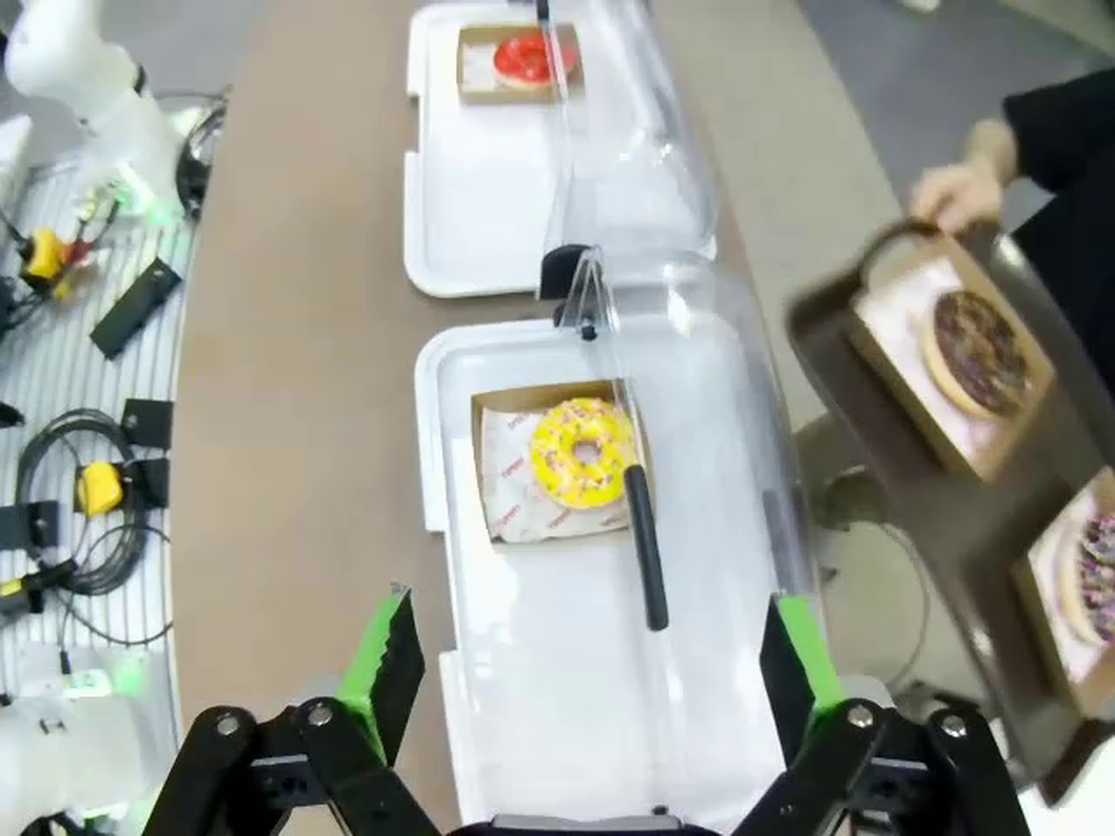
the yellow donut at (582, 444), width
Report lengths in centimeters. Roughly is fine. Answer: 9 centimeters.
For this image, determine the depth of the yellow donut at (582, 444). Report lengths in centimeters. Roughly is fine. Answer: 54 centimeters.
